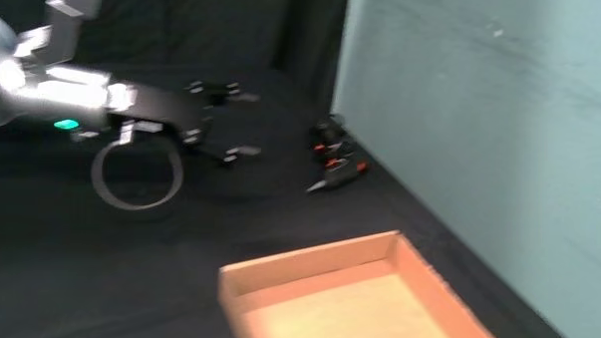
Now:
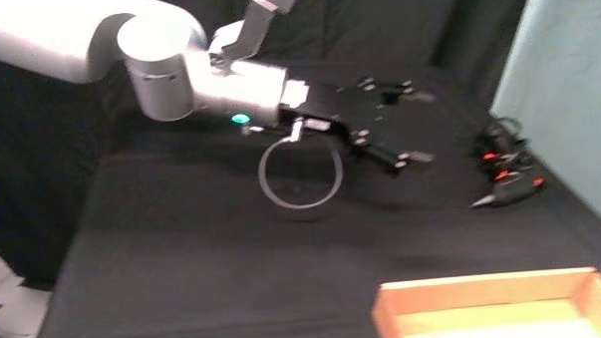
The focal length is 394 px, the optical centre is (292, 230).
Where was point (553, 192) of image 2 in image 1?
[374, 174]
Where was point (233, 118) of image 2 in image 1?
[57, 124]
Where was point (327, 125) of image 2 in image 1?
[159, 126]
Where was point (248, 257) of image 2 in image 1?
[92, 263]
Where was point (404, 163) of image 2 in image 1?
[234, 157]
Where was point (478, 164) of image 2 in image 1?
[313, 155]
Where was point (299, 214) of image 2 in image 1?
[143, 215]
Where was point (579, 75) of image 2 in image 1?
[394, 76]
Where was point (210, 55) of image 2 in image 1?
[19, 59]
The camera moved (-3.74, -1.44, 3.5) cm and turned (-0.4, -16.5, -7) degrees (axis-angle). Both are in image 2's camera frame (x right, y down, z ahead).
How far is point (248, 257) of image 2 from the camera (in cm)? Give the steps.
Match in image 1: (92, 263)
Lens distortion: small
With the camera's turn undone = (92, 263) rotated by (0.4, 16.5, 7) degrees = (217, 241)
Parallax in x = 217 - 248 = -31 px
Pixels from centre = 217 - 292 = -75 px
Depth = (focal length * move right - pixels from centre * move ahead) / parallax = (394 * (-3.74) - (-75) * 3.5) / (-31) = (-1473.56 - (-262.5)) / (-31) = -1211.06 / (-31) = 39.1 cm
